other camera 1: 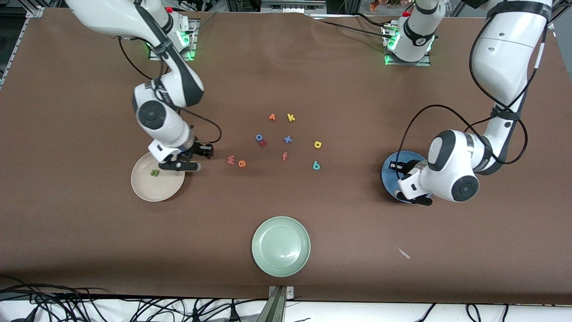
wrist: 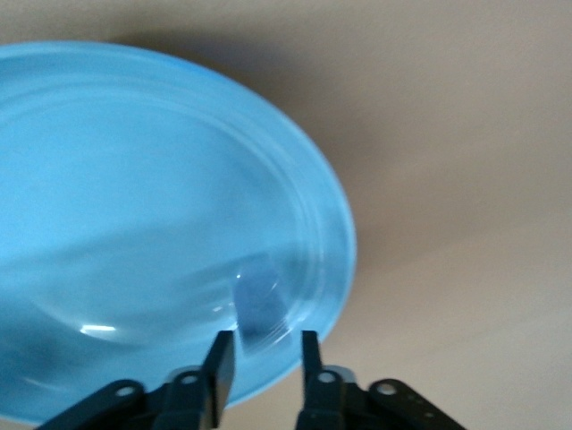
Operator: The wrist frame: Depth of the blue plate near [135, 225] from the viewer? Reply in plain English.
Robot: Seen from the camera, the blue plate near [135, 225] lies at a depth of 158 mm.
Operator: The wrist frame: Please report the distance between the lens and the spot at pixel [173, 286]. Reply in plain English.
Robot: From where the picture was taken, the spot at pixel [173, 286] is about 180 mm away.
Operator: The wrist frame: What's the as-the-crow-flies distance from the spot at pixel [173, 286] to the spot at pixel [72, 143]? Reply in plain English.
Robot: Measured in 3D, the distance from the spot at pixel [173, 286] to the spot at pixel [72, 143] is 83 mm.
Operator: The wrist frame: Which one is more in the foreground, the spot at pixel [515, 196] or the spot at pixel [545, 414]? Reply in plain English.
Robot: Checking the spot at pixel [515, 196] against the spot at pixel [545, 414], the one with less depth is the spot at pixel [515, 196].
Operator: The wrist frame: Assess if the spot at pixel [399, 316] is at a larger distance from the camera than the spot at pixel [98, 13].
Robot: yes
